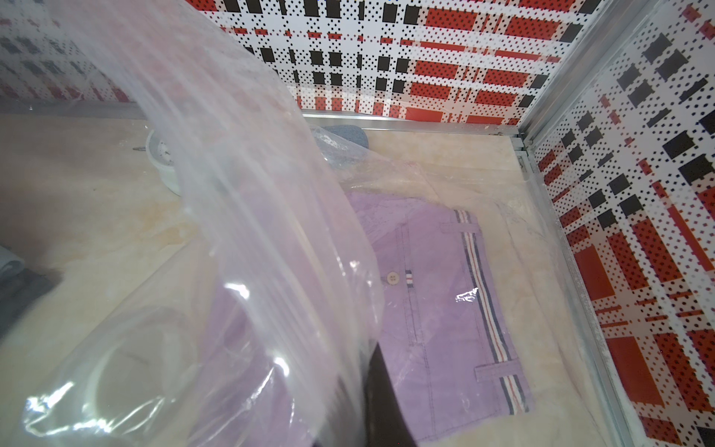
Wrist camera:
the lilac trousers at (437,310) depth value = 12.1 in
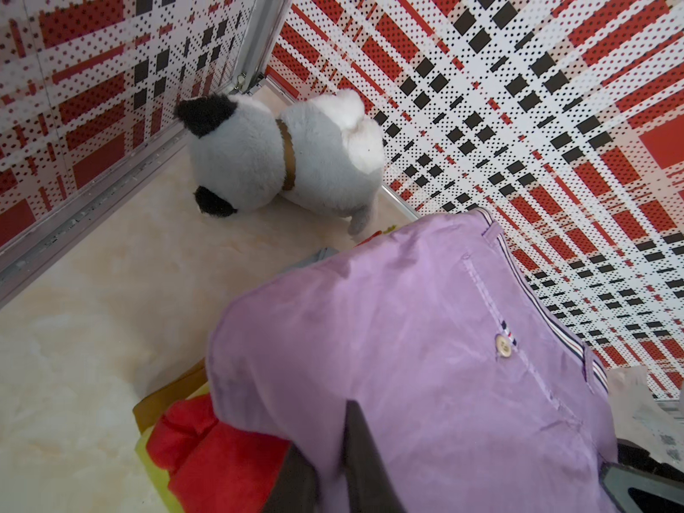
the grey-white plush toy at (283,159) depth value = 12.7 in
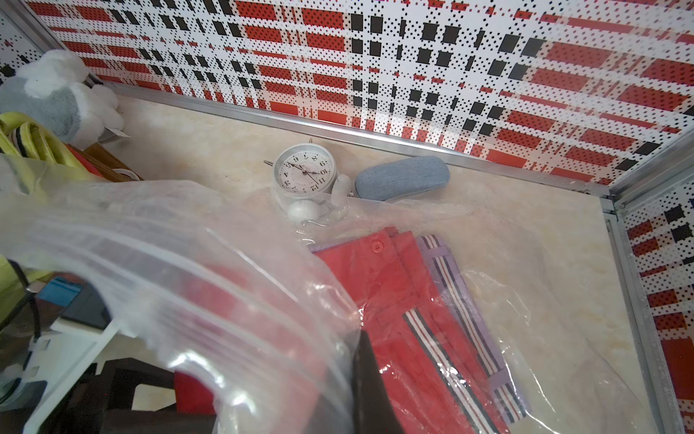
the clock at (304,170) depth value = 16.1 in
